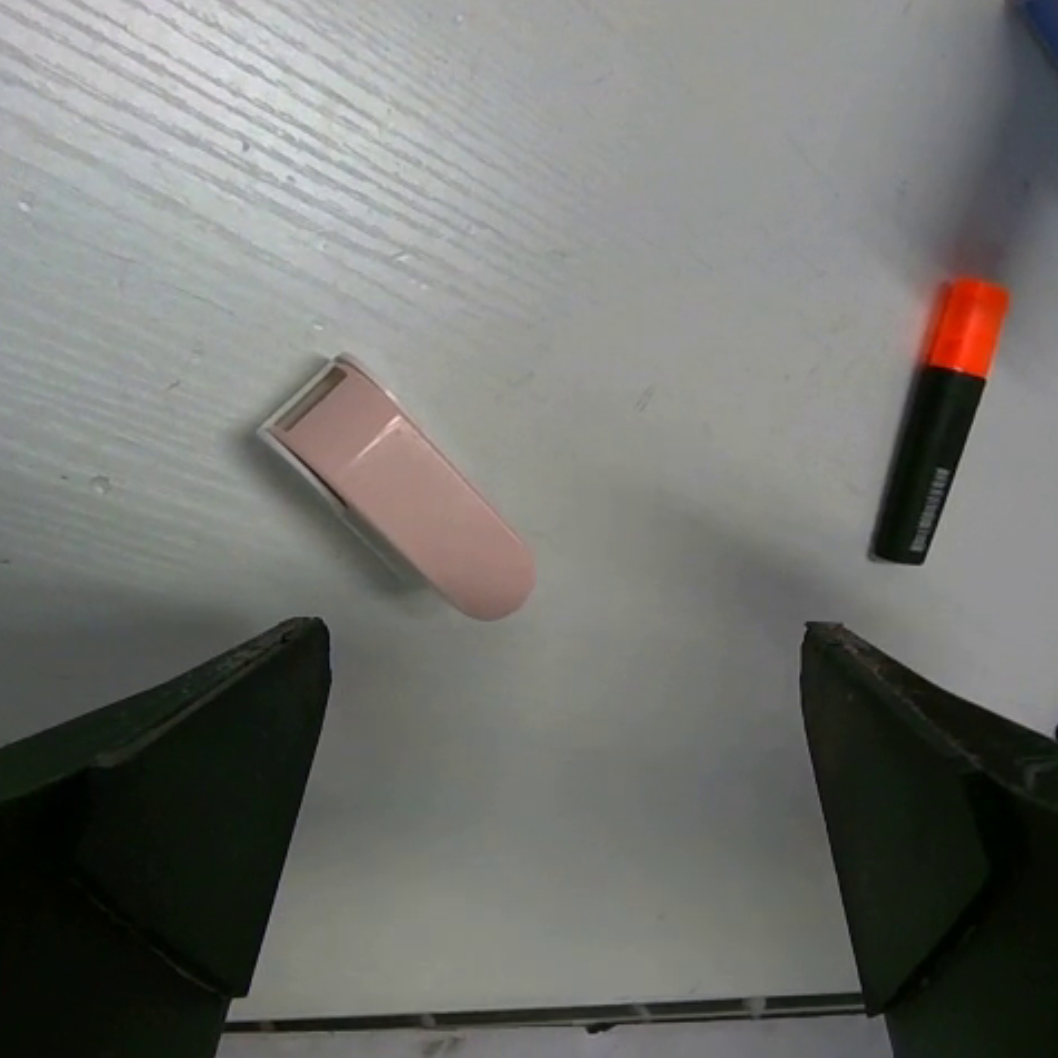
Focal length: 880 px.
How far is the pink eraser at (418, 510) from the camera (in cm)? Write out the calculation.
True size: about 6.9 cm
Endpoints: (298, 390), (517, 609)
Apparent size = sqrt((517 - 298)^2 + (609 - 390)^2) = 310 px
Depth = focal length * true size / apparent size = 880 * 6.9 / 310 = 19.6 cm
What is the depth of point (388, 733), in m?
0.24
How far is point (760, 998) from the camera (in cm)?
37.1
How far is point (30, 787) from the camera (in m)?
0.08
